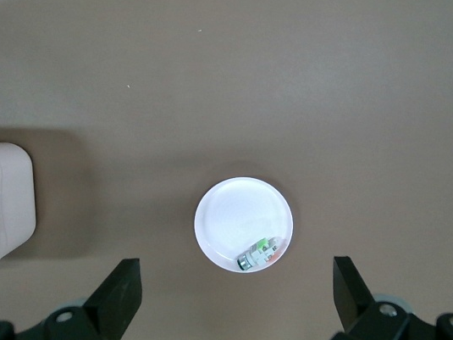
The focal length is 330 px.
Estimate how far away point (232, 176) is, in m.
0.62
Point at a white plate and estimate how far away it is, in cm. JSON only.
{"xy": [242, 210], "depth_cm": 62.4}
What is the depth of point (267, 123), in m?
0.61
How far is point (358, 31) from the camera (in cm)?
59.1
